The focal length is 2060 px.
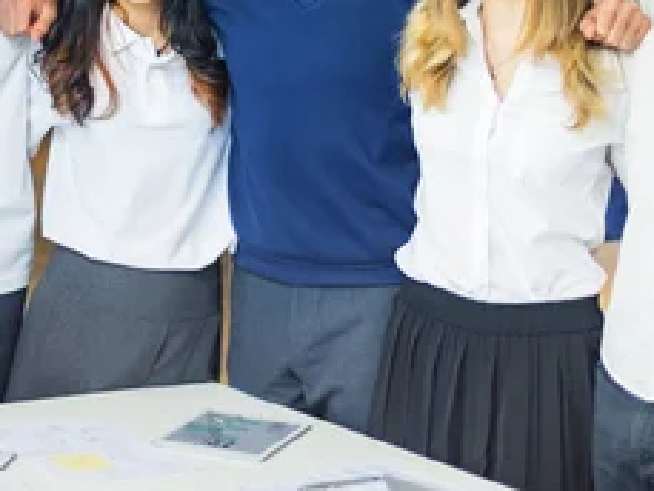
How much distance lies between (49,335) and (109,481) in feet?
2.38

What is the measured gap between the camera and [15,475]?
2.50m

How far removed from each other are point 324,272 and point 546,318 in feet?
1.23

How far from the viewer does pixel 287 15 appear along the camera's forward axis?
3.16 metres

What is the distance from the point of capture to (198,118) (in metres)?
3.19

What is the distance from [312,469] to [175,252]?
638mm

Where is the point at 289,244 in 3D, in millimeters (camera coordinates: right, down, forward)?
(-56, -2, 3145)

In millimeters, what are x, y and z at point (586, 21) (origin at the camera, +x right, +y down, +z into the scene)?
(358, -310, 2888)

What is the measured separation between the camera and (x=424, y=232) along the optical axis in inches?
118

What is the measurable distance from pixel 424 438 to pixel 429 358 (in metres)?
0.13

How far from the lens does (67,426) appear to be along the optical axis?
2.74 m

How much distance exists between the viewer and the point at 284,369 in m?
3.22

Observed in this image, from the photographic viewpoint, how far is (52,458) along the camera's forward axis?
2582 millimetres

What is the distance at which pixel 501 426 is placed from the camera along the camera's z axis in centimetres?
298

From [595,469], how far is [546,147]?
448 mm

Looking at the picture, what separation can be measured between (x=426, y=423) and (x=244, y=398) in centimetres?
27

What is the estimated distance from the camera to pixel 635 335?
2.80 m

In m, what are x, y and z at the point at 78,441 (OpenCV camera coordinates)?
(-0.32, 0.25, 2.67)
